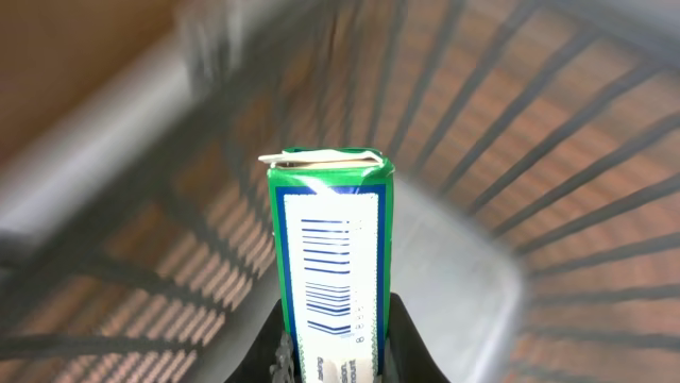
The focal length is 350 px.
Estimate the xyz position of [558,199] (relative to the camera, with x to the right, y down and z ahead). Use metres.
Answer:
(0.179, 0.006, 0.282)

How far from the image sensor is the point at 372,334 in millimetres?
68

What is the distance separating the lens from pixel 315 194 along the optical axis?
61mm

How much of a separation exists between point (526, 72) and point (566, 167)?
8.4cm

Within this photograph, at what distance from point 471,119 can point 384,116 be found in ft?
0.266

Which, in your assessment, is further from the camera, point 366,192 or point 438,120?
point 438,120

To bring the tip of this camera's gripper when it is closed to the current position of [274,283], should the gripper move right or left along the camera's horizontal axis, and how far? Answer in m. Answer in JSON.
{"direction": "left", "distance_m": 0.061}

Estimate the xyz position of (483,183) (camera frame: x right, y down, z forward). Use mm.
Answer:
(133, -8, 321)

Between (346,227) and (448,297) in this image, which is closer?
(346,227)

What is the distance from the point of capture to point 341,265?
6.5cm

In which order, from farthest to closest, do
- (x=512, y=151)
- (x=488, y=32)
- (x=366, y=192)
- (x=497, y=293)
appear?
(x=497, y=293), (x=512, y=151), (x=488, y=32), (x=366, y=192)

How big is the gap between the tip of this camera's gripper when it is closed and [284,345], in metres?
0.028

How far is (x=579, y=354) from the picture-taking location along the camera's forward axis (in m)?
0.249

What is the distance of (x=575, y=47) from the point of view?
19.5 cm

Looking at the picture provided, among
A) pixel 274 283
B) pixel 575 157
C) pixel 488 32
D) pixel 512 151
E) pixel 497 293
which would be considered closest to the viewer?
pixel 488 32

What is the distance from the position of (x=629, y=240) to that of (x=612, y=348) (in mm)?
76

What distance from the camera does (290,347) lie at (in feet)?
0.235

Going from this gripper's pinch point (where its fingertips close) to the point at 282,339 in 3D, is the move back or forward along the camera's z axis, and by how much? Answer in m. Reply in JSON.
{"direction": "back", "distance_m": 0.026}

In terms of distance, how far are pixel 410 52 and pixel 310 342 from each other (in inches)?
9.31

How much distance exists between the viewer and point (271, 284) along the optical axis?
0.320 meters

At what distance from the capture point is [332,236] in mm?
63

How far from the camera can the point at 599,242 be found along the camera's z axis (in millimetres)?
260

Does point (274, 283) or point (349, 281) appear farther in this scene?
point (274, 283)

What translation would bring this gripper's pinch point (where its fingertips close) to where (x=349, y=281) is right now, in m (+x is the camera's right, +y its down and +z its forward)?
(0.002, -0.017, -0.030)

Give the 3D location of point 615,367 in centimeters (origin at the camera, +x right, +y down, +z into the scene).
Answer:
(17.7, 11.3, 22.0)

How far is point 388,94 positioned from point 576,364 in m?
0.252

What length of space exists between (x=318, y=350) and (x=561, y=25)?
8.49 inches
